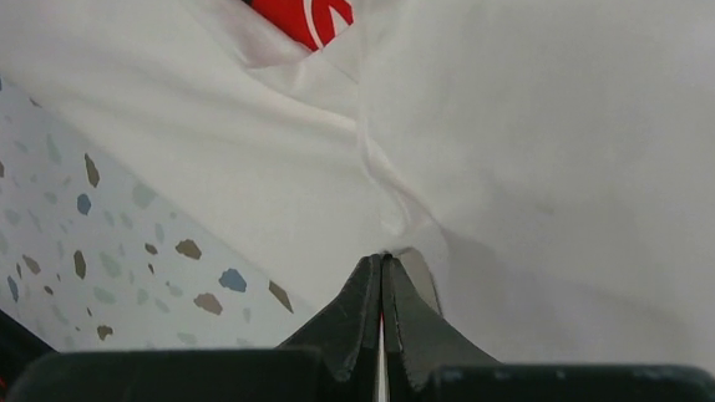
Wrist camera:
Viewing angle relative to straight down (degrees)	35
